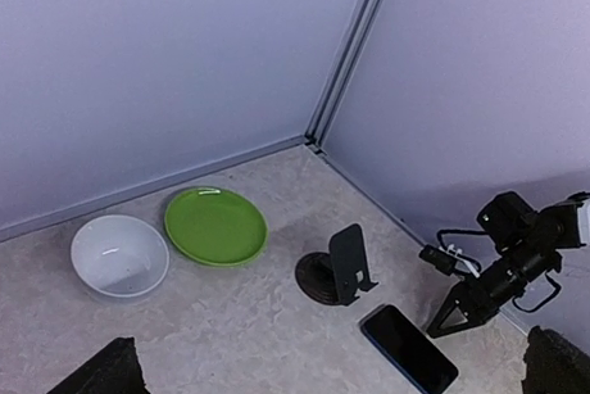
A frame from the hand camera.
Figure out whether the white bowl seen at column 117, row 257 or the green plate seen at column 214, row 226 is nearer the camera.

The white bowl.

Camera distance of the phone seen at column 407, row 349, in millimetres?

Maybe 572mm.

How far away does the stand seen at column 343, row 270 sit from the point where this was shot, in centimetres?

Approximately 58.7cm.

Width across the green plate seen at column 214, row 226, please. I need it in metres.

My estimate is 0.151m.

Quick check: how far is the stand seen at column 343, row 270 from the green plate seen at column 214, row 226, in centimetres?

It comes to 19.8cm.

